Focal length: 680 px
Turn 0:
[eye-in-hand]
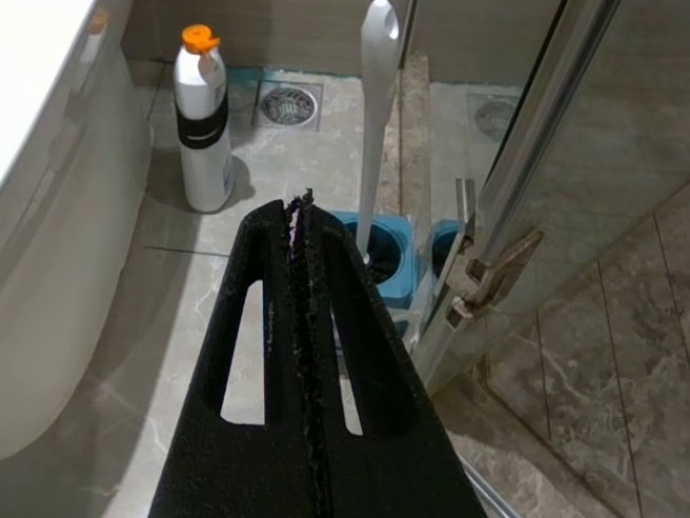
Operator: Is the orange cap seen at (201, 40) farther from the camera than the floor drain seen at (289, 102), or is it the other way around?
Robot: The floor drain
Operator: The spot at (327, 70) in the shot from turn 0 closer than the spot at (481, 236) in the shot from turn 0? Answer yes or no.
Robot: No
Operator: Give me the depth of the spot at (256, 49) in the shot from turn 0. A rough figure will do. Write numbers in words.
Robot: Forty-one inches
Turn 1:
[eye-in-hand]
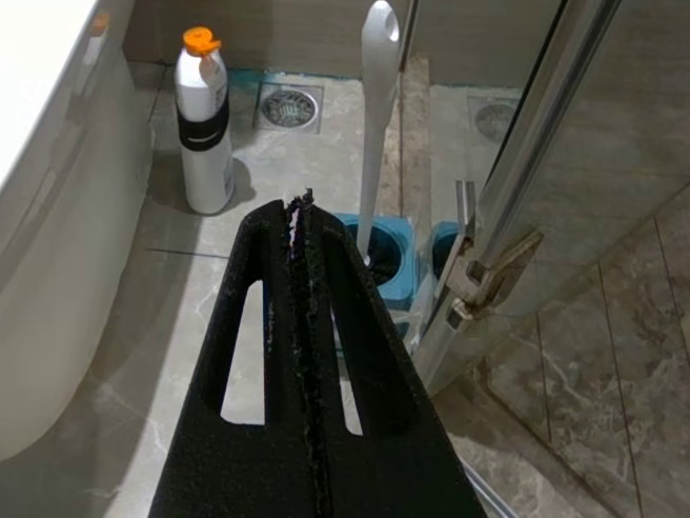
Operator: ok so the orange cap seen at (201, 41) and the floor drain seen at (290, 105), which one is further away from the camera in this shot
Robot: The floor drain
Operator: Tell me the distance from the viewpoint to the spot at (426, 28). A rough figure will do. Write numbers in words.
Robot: Thirty-eight inches
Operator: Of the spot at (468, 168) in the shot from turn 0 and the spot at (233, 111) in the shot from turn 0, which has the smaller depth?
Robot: The spot at (468, 168) in the shot from turn 0
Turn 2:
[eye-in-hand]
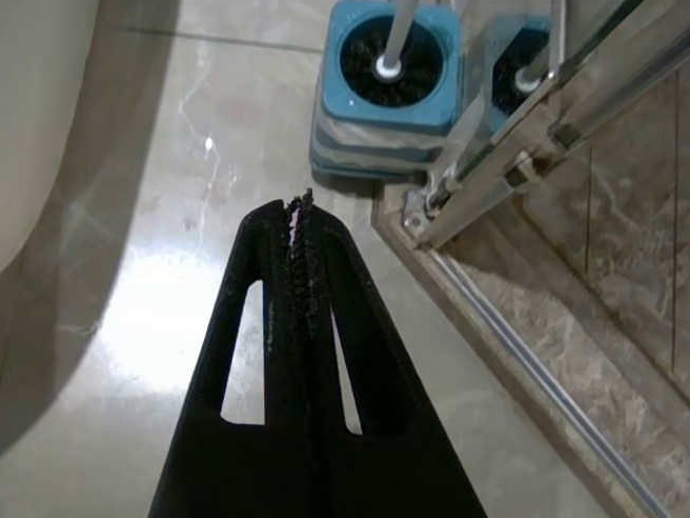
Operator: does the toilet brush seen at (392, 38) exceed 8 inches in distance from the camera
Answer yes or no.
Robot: Yes
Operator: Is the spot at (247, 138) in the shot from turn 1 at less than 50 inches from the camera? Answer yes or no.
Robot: Yes
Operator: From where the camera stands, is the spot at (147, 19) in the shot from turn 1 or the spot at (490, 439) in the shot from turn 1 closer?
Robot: The spot at (490, 439) in the shot from turn 1
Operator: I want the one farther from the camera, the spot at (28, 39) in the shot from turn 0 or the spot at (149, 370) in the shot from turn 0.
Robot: The spot at (149, 370) in the shot from turn 0
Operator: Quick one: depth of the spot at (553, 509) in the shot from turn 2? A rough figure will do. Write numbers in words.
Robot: Twenty-six inches
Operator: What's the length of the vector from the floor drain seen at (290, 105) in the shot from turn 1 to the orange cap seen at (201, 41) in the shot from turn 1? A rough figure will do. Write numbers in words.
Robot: Fourteen inches
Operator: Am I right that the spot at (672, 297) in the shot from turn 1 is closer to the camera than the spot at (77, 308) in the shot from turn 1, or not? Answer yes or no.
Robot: No
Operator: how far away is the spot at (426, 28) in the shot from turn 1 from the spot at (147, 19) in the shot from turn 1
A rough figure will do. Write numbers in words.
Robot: Sixteen inches
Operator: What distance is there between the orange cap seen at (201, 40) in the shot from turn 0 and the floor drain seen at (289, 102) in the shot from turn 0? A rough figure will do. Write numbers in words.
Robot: Fourteen inches
